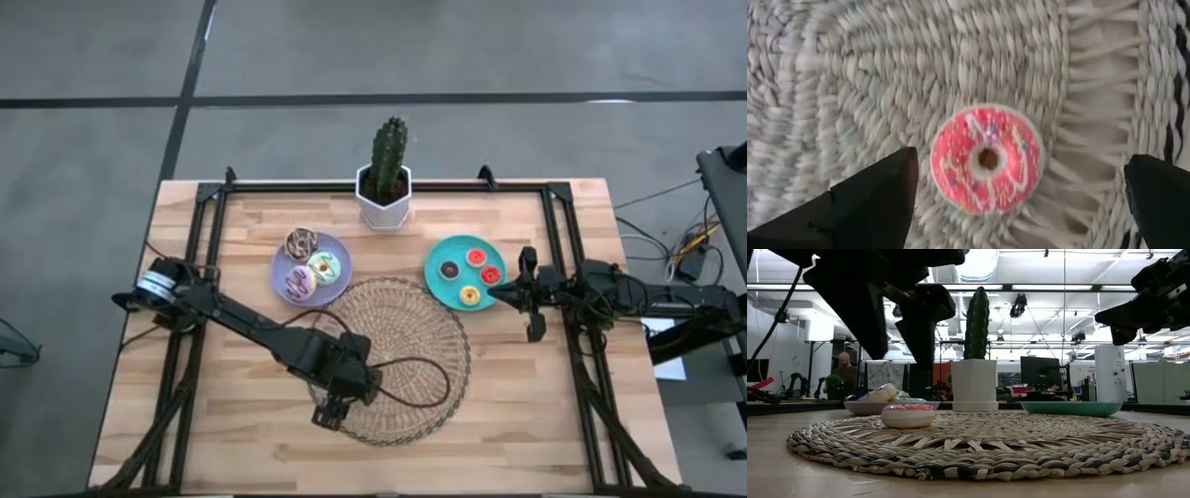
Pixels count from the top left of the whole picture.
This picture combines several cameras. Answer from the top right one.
Q: In the approach direction, what's the distance between the fingertips and the pink-iced toy donut at (986,159)? Give it in inches. Leave out the unit.
A: 1.3
Q: What's the left-right separation from the fingertips to the pink-iced toy donut at (986,159)? Give it in inches.
A: left by 0.5
